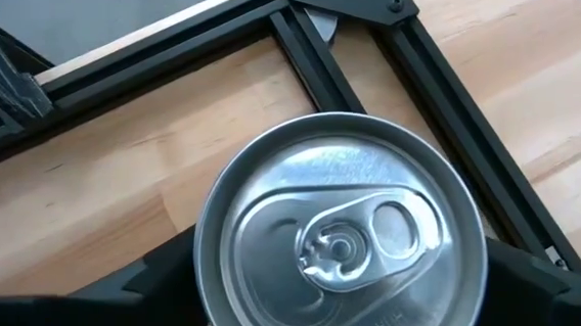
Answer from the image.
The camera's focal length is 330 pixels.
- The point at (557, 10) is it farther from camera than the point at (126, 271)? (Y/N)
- Y.
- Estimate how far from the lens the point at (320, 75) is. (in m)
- Roughly 0.182 m.
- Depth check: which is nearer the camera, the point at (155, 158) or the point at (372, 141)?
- The point at (372, 141) is in front.
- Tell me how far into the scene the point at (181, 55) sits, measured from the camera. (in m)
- The depth is 0.189 m.
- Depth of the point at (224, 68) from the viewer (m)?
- Looks like 0.202 m.
